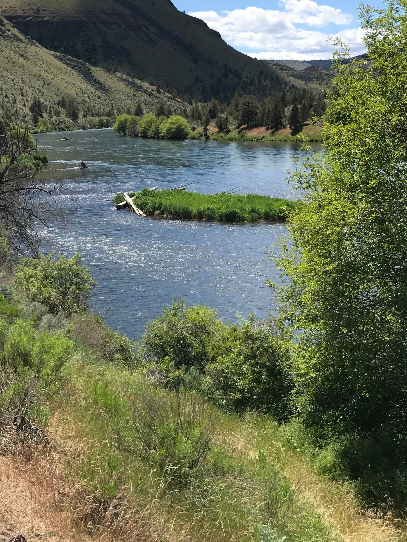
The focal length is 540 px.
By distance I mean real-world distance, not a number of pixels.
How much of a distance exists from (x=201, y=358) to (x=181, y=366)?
0.68 metres

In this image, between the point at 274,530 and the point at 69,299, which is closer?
the point at 274,530

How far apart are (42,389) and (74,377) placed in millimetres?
1253

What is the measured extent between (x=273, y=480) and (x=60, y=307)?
11.3 m

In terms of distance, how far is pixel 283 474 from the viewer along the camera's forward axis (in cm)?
818

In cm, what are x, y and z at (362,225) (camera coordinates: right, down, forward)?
(315, -92, 1098)

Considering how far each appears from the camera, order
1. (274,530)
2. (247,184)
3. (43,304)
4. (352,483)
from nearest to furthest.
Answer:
(274,530) < (352,483) < (43,304) < (247,184)

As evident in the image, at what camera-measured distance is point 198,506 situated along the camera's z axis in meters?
5.80

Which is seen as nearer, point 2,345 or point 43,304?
point 2,345

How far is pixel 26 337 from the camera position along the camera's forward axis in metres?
7.26

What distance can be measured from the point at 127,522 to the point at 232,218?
32891 millimetres

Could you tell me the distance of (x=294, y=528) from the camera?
19.6ft

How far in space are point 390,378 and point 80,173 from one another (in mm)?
48466

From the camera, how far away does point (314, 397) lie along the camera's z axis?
11.8m

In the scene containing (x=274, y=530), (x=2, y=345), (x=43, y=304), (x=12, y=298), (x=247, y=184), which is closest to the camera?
(x=274, y=530)

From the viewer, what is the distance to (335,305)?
11.4 meters

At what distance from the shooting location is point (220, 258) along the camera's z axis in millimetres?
28665

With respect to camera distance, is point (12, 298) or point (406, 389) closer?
point (406, 389)

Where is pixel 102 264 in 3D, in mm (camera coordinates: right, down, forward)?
(-5069, -328, 26901)

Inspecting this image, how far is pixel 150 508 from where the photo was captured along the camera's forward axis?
17.9 feet

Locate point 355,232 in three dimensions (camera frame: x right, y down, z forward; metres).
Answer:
(3.10, -0.79, 11.25)

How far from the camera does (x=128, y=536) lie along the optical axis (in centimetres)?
504

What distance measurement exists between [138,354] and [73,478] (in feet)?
30.4
